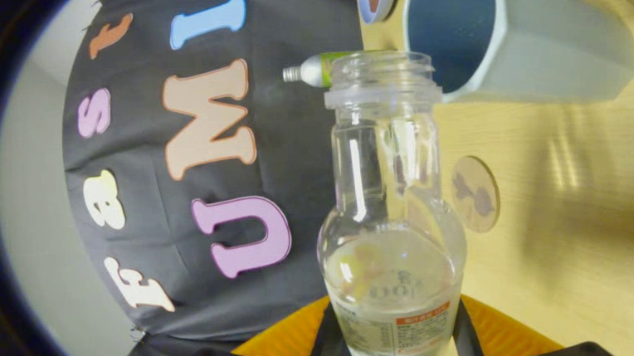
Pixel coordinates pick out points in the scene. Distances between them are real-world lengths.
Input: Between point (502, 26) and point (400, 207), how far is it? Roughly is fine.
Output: 8 cm
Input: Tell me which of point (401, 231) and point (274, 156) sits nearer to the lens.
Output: point (401, 231)
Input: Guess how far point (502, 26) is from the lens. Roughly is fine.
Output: 5 cm
